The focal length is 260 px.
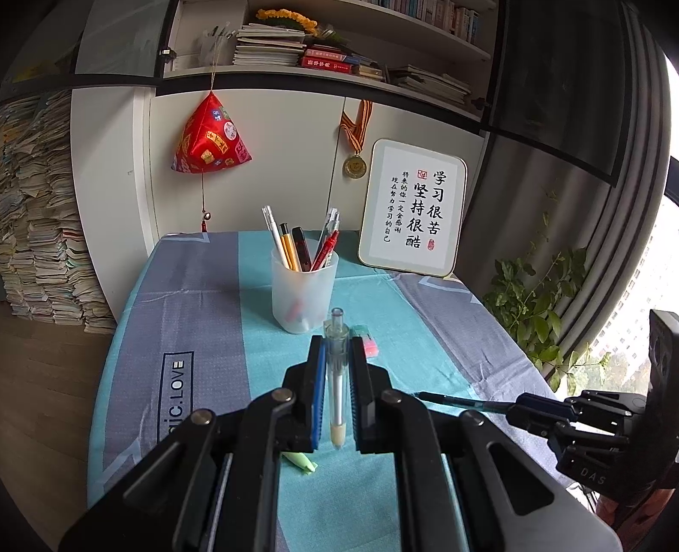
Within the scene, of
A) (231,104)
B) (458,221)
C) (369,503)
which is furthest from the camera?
(231,104)

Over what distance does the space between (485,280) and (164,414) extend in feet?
3.319

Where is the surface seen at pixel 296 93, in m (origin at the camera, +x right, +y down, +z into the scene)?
(-0.108, -0.460, 0.541)

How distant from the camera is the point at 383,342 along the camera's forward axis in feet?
1.085

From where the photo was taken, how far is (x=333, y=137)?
25.20 inches

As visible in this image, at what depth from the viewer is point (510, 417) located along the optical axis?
148mm

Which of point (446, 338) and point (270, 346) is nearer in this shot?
point (270, 346)

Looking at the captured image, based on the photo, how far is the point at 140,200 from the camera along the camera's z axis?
1.752 ft

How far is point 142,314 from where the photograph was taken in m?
0.282

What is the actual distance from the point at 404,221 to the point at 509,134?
59.0 cm

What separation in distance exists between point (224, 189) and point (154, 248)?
11.50 inches

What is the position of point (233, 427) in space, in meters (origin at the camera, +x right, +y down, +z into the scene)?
(-0.034, 0.048, 0.068)

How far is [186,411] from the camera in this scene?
0.658 feet

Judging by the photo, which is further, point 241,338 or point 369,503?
point 241,338

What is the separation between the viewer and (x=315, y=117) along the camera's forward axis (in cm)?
59.3

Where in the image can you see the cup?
[304, 290]

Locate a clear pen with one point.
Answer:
(337, 375)

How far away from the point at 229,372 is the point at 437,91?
100.6cm

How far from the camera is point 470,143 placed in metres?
0.739
